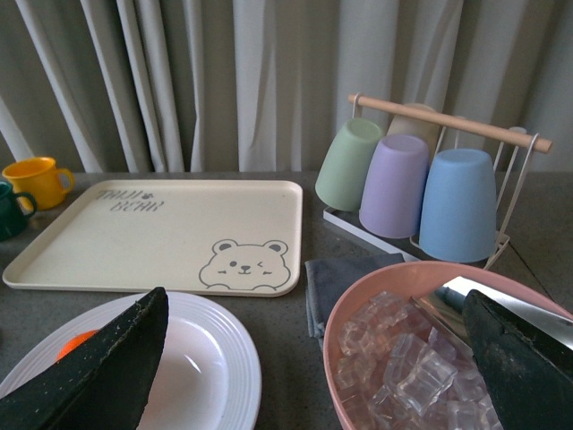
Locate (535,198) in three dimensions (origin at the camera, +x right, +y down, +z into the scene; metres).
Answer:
(0.424, -0.035, 0.602)

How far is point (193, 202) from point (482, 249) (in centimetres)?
43.2

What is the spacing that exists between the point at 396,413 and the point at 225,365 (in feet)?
0.49

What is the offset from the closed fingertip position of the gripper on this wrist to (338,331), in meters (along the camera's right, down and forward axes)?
(0.033, 0.064, 0.176)

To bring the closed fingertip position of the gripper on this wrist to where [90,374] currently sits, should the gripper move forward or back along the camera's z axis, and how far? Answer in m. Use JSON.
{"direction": "back", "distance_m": 0.034}

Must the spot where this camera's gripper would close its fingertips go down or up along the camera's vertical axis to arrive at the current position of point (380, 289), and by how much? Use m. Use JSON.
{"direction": "down", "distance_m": 0.039}

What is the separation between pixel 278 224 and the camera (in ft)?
1.77

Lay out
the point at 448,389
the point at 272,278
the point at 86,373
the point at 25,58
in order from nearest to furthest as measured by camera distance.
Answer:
the point at 86,373
the point at 448,389
the point at 272,278
the point at 25,58

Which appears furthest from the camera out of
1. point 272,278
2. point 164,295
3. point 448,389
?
point 272,278

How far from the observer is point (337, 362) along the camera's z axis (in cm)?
25.9

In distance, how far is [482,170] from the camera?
339mm

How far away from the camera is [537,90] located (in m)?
0.62

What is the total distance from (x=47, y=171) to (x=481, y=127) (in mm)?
637

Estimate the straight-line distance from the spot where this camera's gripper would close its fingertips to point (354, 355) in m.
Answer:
0.19

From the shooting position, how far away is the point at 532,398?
76 mm

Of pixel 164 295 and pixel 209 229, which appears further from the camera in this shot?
pixel 209 229

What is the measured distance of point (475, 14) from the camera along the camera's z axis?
525 millimetres

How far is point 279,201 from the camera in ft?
1.97

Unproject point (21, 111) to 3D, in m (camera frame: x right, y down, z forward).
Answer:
(-0.485, -0.197, 0.647)

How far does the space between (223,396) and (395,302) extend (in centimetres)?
16.5

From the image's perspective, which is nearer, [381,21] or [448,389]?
[448,389]

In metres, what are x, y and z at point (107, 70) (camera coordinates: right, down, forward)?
(-0.295, -0.246, 0.583)

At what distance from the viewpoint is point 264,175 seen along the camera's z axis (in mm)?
681

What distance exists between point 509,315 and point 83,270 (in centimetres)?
50.0

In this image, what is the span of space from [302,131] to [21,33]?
0.49m

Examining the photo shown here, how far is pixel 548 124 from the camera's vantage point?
0.63 m

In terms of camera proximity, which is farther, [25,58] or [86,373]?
[25,58]
